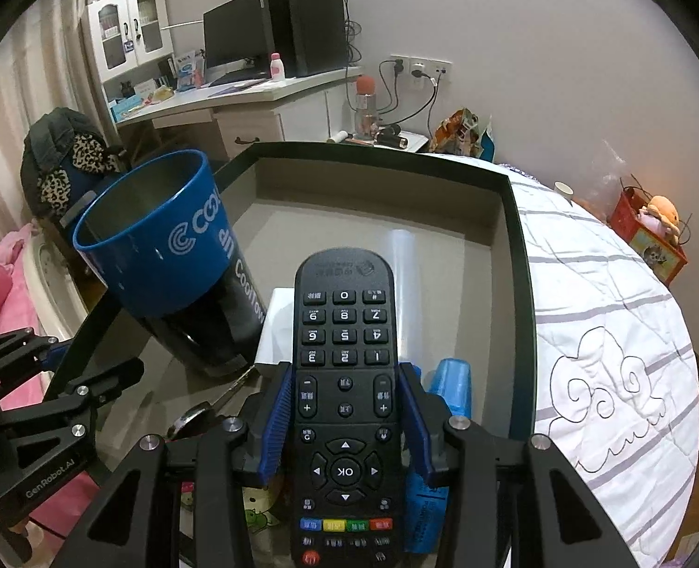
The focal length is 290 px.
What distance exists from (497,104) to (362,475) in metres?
1.132

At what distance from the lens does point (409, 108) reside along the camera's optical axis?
983 millimetres

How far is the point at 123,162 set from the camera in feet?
3.692

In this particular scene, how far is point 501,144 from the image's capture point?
0.880 metres

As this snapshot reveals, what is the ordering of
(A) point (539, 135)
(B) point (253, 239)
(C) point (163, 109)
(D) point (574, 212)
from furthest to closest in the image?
(C) point (163, 109)
(A) point (539, 135)
(D) point (574, 212)
(B) point (253, 239)

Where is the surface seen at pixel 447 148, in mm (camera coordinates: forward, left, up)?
(942, -365, 510)

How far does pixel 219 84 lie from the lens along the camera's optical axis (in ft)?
3.291

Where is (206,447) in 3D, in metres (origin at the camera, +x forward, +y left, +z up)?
(0.062, 0.039, -0.044)

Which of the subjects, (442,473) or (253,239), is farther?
(253,239)

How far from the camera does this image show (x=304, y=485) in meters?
0.084

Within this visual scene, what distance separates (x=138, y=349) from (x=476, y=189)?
0.929 ft

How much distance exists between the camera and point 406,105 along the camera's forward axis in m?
0.976

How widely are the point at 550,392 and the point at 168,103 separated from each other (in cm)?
165.4

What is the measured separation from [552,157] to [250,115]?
105.0 centimetres

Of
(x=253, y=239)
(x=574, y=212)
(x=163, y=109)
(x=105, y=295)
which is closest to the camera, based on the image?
(x=105, y=295)

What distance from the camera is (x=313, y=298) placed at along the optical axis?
0.415 feet

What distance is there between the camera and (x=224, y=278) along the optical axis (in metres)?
0.109

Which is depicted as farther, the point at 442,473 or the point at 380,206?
the point at 380,206

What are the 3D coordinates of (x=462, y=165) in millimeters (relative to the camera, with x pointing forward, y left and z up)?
(199, -89, 94)

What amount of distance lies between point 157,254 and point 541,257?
269 mm

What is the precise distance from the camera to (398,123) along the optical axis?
3.461 ft

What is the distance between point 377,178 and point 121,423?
0.886 feet
